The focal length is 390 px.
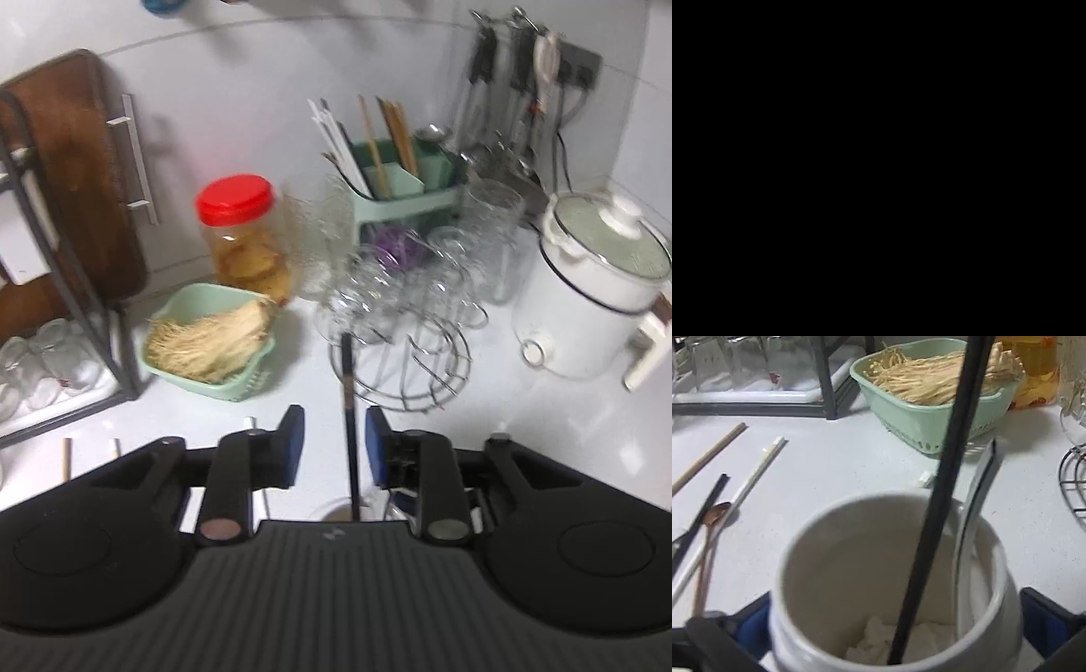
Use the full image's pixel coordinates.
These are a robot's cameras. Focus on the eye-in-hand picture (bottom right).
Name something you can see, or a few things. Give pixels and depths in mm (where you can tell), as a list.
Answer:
- white jar (890, 595)
- white counter (843, 457): 365 mm
- black chopstick (949, 446)
- green basket (928, 403)

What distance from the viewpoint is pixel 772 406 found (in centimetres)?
43.4

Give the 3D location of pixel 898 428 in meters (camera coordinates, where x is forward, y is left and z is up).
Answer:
(0.347, -0.017, 0.068)

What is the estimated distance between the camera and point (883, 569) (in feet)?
0.47

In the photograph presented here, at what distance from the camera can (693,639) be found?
75mm

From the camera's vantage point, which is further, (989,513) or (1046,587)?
(989,513)

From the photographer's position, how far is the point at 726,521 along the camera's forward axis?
0.32m

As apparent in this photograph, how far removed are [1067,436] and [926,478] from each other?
0.16m

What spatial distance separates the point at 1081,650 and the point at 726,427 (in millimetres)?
447

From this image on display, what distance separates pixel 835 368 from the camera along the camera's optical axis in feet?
1.55

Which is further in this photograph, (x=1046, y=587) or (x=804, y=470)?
(x=804, y=470)

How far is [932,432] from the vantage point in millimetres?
318

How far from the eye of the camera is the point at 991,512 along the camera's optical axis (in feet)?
0.96

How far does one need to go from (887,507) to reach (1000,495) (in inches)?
7.91

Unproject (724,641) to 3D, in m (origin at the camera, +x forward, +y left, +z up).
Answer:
(0.075, 0.033, -0.029)

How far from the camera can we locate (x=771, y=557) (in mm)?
282

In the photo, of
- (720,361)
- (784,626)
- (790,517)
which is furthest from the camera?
(720,361)

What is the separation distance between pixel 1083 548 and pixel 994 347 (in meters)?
0.17
